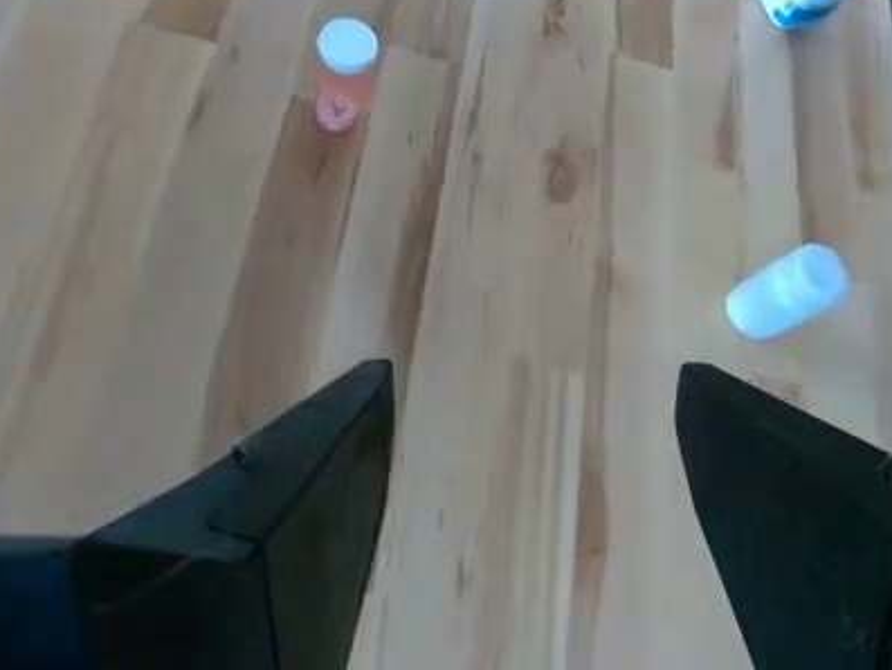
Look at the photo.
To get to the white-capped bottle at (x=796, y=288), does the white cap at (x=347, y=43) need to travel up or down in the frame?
Down

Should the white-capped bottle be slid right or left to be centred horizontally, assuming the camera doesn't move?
Left

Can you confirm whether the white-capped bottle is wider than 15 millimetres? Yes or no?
Yes

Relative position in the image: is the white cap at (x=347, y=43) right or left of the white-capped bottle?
Left

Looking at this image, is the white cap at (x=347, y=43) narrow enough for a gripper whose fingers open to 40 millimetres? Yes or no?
Yes

